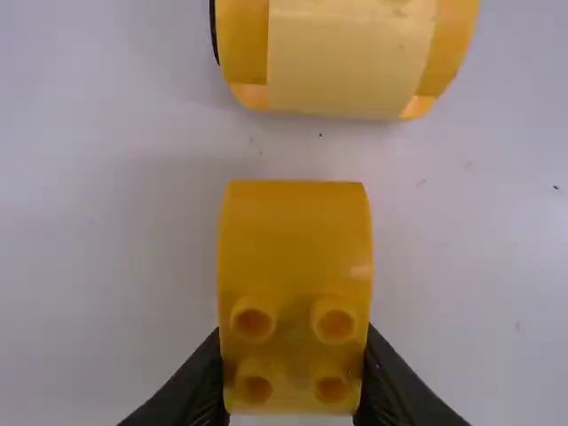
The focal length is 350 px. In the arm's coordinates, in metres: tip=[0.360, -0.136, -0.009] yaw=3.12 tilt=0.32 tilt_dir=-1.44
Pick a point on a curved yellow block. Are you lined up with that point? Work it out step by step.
Curved yellow block: at (379, 59)
Spot straight below the gripper: (293, 342)
Gap right in the image ≈ 0.019 m
Gap up in the image ≈ 0.069 m
Image right, in the arm's axes = (cos(yaw), sin(yaw)) = (cos(3.12), sin(3.12)) = (-1.000, 0.022)
Image up, in the arm's axes = (-sin(yaw), cos(yaw)) = (-0.022, -1.000)
Move = gap right × image right + gap up × image up = 0.019 × (-1.000, 0.022) + 0.069 × (-0.022, -1.000) = (-0.021, -0.069) m
New position = tip + move = (0.360, -0.136) + (-0.021, -0.069) = (0.339, -0.205) m
Length of the move = √((-0.021)² + (-0.069)²) = 0.072 m
Lined up (within 0.02 m)? 0.072 ≥ 0.02, so no
